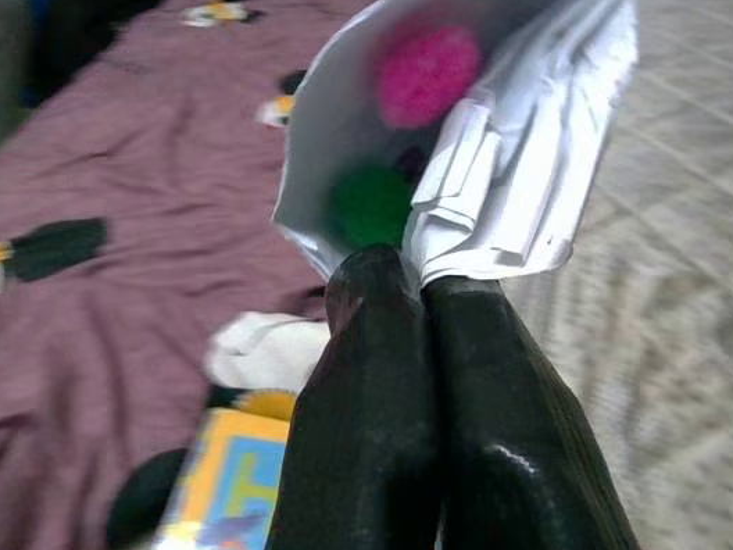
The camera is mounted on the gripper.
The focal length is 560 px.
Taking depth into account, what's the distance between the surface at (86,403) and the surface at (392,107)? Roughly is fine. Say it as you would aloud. thirty-five centimetres
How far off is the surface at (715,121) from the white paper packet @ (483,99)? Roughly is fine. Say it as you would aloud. sixty-four centimetres
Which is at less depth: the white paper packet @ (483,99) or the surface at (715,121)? the white paper packet @ (483,99)
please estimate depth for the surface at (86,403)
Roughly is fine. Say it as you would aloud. thirty-eight centimetres
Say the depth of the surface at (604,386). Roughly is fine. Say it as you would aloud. forty-one centimetres
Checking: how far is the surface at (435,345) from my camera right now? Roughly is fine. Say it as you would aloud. seven centimetres
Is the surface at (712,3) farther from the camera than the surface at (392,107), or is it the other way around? the surface at (712,3)
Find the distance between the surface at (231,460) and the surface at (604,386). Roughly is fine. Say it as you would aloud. twenty-seven centimetres
